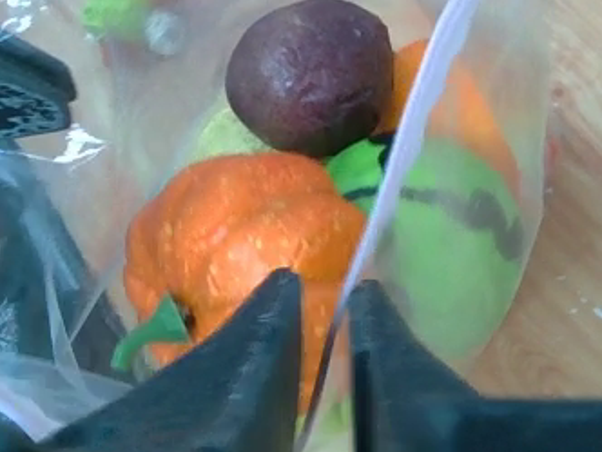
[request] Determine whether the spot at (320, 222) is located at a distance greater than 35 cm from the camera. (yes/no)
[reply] No
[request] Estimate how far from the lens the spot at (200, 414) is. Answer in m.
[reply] Approximately 0.082 m
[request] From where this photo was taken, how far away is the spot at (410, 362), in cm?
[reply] Approximately 9.7 cm
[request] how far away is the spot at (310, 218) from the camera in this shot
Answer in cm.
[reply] Approximately 19.8 cm
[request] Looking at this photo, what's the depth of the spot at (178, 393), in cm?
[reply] Approximately 8.9 cm
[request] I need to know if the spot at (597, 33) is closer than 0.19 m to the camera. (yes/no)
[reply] No
